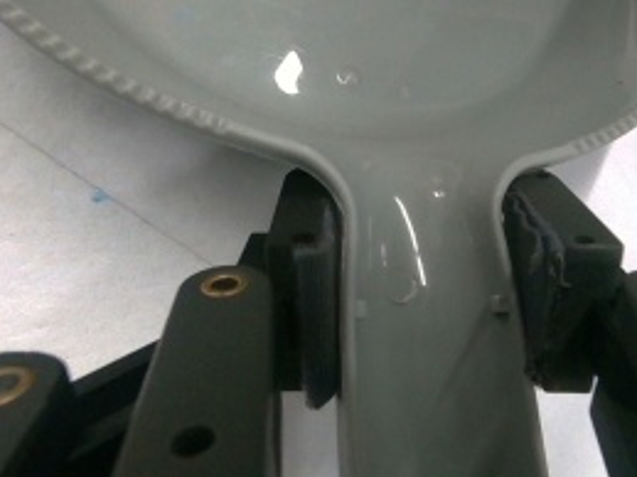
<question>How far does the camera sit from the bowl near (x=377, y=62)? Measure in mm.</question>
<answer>119</answer>
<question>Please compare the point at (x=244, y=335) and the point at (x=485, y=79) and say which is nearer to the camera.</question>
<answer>point at (x=244, y=335)</answer>
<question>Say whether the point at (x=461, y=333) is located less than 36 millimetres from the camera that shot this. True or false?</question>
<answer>false</answer>
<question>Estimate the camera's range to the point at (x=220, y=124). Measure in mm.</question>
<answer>86</answer>
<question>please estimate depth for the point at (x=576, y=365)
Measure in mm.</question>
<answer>78</answer>
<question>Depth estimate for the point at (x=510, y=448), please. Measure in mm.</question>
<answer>71</answer>
